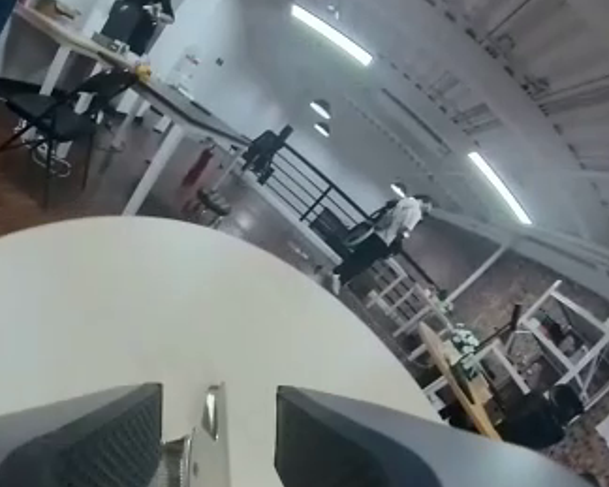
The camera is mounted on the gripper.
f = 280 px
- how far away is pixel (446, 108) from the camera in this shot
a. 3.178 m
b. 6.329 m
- a.
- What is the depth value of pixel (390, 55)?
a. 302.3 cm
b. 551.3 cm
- a.
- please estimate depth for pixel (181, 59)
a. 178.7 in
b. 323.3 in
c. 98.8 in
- c.
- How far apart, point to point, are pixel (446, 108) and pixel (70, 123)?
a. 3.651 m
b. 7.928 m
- a.
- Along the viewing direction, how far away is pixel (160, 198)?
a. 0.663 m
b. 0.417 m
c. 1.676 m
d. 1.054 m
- c.
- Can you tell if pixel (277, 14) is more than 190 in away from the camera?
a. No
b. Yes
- a.
